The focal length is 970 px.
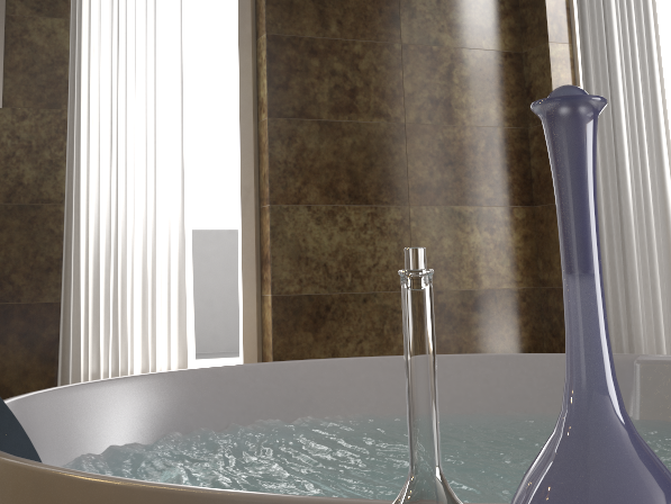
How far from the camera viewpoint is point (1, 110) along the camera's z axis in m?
3.52

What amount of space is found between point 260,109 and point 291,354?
3.29 feet

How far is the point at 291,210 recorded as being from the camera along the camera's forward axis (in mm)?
3972

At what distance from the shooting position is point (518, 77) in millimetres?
4454

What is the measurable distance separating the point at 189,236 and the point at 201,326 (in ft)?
9.01

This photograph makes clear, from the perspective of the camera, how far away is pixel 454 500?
79 centimetres

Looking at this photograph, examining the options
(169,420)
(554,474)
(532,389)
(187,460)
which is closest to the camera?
(554,474)

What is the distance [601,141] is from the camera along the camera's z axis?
3.92 m

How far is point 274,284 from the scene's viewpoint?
3932mm

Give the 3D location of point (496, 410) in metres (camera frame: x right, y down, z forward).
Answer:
(0.39, 0.38, 2.51)

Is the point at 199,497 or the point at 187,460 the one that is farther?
the point at 187,460

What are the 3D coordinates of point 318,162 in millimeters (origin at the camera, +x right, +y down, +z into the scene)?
(-70, -371, 4029)

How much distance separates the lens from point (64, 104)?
361 cm

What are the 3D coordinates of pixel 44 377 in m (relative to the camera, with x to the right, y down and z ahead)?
(-1.05, 0.44, 3.56)

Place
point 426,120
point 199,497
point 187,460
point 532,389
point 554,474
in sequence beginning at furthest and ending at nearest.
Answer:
point 426,120 > point 532,389 > point 187,460 > point 199,497 > point 554,474

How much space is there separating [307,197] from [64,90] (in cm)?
107

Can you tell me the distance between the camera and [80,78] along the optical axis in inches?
142

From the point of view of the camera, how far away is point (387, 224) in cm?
414

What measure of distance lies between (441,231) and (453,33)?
35.3 inches

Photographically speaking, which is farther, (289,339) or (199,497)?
(289,339)

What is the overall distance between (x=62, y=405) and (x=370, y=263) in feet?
7.47

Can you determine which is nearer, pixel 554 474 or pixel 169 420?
pixel 554 474

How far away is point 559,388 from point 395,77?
203 centimetres
